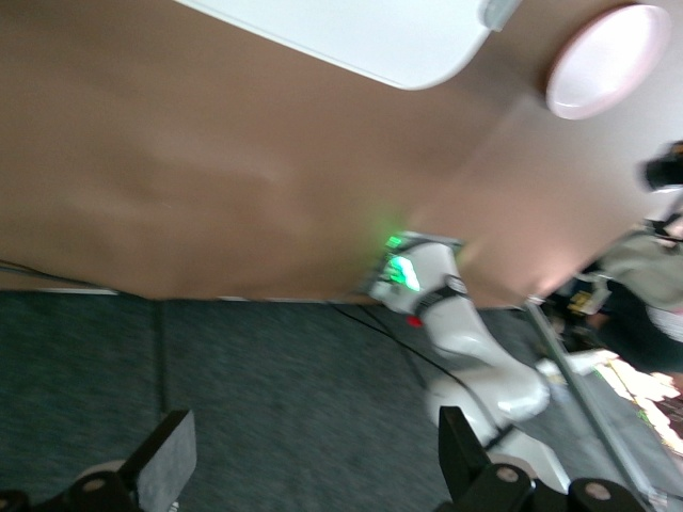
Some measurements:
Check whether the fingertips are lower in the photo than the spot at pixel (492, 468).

No

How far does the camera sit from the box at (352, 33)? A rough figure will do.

36cm

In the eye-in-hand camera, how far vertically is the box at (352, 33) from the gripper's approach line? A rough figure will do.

24cm up

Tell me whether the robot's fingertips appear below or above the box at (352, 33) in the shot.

Below

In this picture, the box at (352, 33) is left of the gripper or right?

Right

